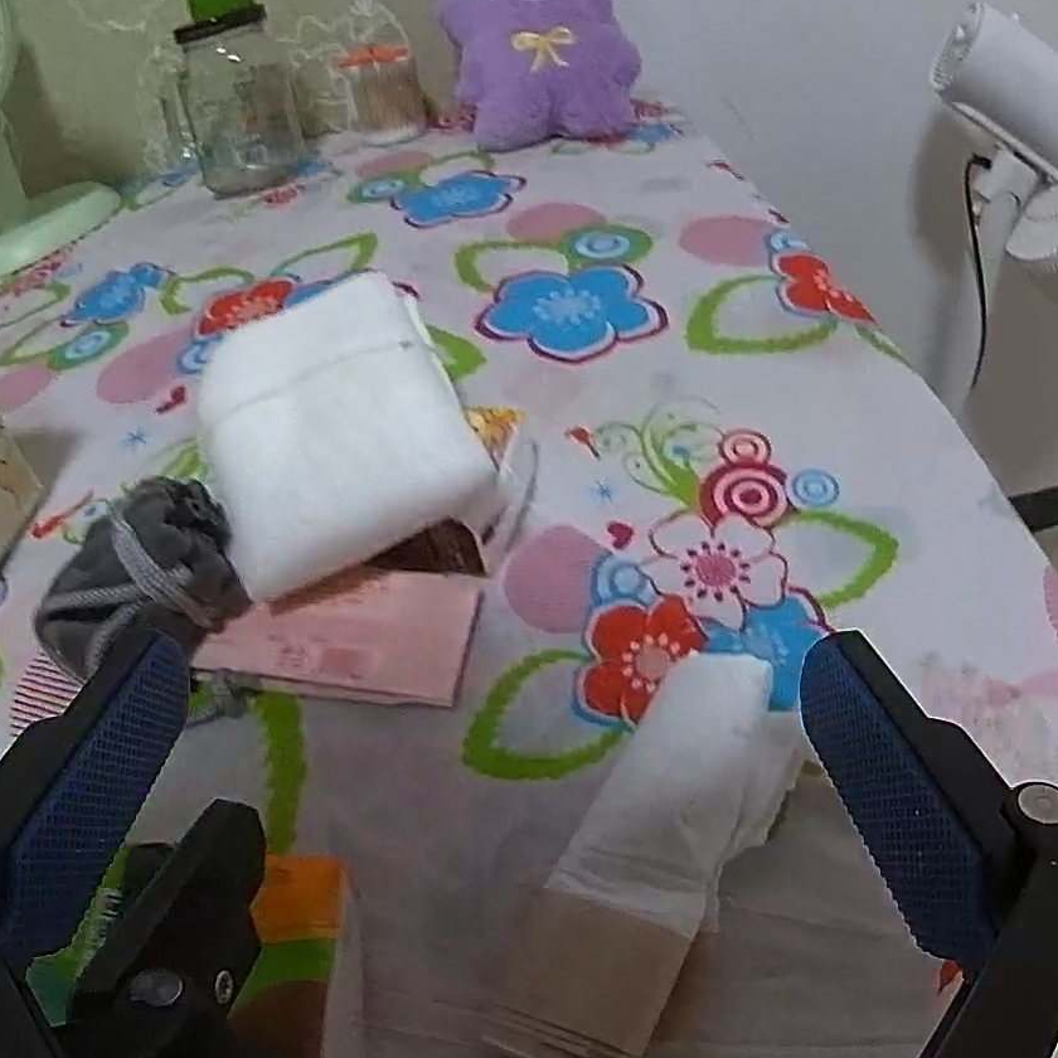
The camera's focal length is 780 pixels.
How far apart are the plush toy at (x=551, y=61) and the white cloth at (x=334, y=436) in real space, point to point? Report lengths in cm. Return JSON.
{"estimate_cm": 41.0}
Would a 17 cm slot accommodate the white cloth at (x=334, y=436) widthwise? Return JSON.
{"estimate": true}
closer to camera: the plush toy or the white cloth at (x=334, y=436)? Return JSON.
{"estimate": "white cloth"}
